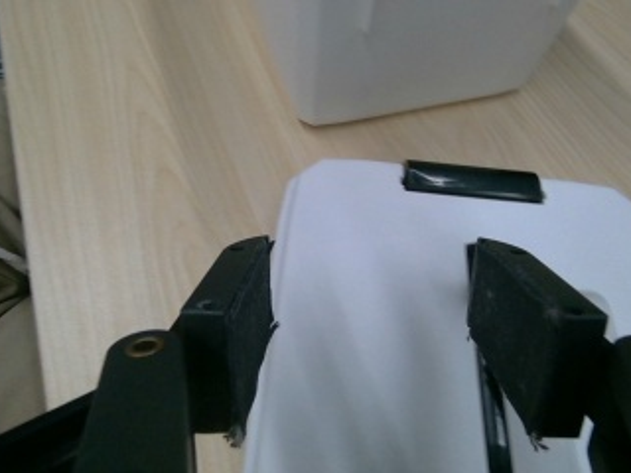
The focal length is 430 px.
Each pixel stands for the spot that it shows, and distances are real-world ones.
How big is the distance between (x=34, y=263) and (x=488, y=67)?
0.261 meters

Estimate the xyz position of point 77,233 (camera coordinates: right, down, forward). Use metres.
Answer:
(-0.117, -0.001, 0.214)

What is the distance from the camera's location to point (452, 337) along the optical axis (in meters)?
0.180

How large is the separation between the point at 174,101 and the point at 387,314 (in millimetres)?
180

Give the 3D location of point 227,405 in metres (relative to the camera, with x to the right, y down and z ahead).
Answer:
(-0.015, 0.029, 0.074)

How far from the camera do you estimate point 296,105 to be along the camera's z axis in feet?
0.811

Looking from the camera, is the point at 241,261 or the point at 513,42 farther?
the point at 513,42

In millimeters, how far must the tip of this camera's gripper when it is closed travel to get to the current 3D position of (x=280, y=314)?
75

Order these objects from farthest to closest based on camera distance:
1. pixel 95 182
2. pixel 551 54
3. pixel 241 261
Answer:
1. pixel 551 54
2. pixel 95 182
3. pixel 241 261

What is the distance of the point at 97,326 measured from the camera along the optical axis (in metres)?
0.193

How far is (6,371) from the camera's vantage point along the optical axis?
268mm

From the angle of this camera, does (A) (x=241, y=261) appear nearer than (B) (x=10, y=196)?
Yes

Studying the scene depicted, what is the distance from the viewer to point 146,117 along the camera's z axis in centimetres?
25.2

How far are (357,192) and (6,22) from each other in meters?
0.262

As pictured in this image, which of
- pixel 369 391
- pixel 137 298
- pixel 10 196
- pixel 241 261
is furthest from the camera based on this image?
pixel 10 196

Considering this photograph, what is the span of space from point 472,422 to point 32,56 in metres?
0.320

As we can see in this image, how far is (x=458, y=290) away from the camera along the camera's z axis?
0.187m

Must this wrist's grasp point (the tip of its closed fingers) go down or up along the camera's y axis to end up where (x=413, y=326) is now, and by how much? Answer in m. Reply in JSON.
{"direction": "down", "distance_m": 0.032}

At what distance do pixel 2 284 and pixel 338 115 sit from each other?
265mm

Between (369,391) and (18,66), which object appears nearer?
(369,391)

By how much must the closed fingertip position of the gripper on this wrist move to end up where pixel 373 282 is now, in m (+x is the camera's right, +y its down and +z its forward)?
(0.013, 0.014, 0.073)

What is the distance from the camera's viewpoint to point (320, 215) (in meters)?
0.196

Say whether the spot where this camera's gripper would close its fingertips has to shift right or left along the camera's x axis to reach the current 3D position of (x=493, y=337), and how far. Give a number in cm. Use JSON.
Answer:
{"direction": "right", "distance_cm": 2.5}

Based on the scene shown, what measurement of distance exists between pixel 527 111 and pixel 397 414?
0.214 meters

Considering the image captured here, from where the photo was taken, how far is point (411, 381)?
174mm

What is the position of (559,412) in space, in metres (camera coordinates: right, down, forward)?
(0.042, 0.030, 0.072)

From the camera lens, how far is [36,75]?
0.858 feet
